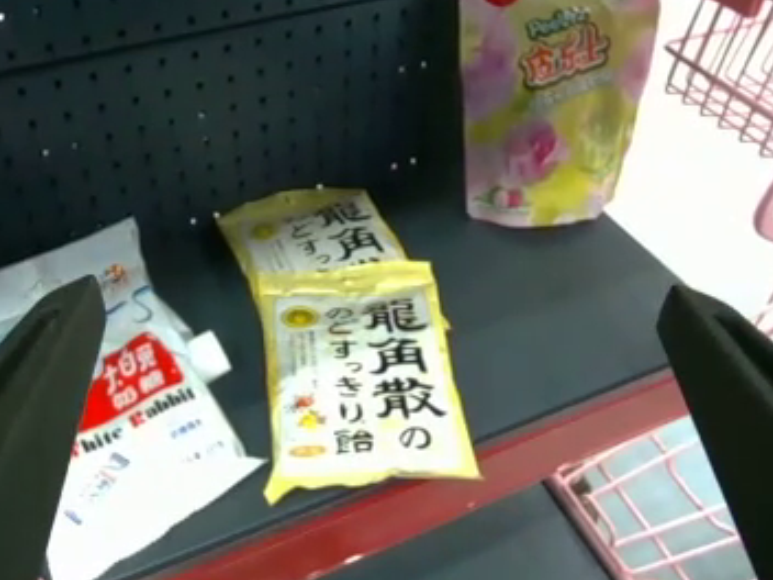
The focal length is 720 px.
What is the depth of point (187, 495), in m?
0.440
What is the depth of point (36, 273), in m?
0.498
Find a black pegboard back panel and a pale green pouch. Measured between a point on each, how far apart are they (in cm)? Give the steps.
Black pegboard back panel: pixel (27, 84), depth ≈ 49.7 cm
Pale green pouch: pixel (554, 95), depth ≈ 58.0 cm
Gap in the image plane ≈ 39.3 cm
Depth gap = 58.0 - 49.7 = 8.3 cm
Distance = sqrt(gap in the image plane^2 + depth gap^2) = sqrt(39.3^2 + 8.3^2) = 40.2 cm
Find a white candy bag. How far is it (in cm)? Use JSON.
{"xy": [126, 407], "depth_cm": 45.4}
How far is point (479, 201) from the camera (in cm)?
63.5
